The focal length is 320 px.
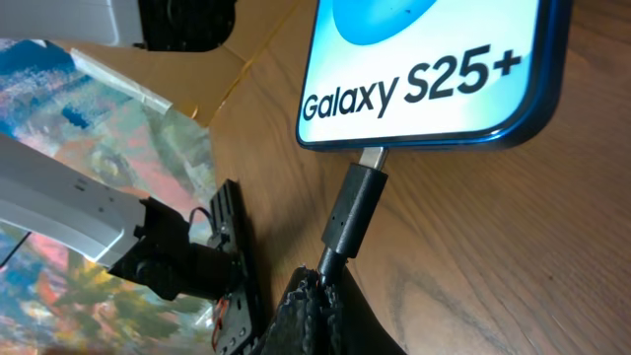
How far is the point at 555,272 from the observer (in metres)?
0.198

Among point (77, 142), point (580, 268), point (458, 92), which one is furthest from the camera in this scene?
point (77, 142)

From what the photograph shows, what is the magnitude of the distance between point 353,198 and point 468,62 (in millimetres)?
41

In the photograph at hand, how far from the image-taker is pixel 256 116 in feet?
2.126

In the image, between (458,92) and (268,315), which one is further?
(268,315)

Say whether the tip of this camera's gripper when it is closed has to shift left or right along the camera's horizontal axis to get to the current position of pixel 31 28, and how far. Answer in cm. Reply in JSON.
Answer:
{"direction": "left", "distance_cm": 17.7}

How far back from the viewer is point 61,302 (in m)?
1.091

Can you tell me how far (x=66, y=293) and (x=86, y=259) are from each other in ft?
0.566

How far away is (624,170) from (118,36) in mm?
334

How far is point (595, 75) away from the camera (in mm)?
228

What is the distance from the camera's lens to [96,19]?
0.205 metres

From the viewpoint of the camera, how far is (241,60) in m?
0.816

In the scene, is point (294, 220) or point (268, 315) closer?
point (268, 315)

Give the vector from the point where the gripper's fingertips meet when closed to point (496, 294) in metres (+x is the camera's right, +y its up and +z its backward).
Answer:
(0.126, -0.046, -0.121)

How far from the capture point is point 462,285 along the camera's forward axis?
234 mm

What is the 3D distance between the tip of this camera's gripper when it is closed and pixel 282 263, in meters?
0.314

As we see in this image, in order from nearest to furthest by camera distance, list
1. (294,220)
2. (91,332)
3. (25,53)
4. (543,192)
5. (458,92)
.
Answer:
(458,92) < (543,192) < (294,220) < (25,53) < (91,332)

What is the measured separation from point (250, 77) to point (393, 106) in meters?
0.752

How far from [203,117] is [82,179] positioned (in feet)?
1.964

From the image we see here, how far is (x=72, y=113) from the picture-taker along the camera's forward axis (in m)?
0.770

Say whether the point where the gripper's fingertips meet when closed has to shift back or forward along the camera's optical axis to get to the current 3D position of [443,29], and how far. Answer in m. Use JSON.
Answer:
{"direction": "back", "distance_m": 0.025}

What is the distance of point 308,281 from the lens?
8.1 cm

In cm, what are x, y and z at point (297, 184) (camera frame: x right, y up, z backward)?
(-2.1, -1.3, -44.5)

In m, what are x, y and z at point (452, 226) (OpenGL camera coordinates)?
(0.113, -0.041, -0.259)

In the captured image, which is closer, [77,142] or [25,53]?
[25,53]

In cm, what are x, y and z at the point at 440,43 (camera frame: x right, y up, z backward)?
(2.8, 2.9, -6.9)

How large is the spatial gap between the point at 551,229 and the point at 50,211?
1.247 feet
